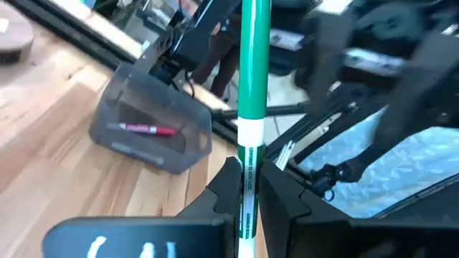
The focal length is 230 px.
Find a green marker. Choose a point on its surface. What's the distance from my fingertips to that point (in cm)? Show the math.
Where the fingertips would meet: pixel (252, 172), depth ≈ 11.0 cm
Green marker: pixel (254, 89), depth ≈ 9.0 cm
Forward = object depth − fingertip depth = 9.0 − 11.0 = -2.0 cm
Right of the fingertips ≈ -0.1 cm
Down from the fingertips ≈ -3.5 cm
Straight-line distance = √(forward² + right² + down²) = √((-2.0)² + (-0.1)² + (-3.5)²) = 4.0 cm
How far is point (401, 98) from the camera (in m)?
0.119
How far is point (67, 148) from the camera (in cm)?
33.0
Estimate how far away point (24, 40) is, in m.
0.356
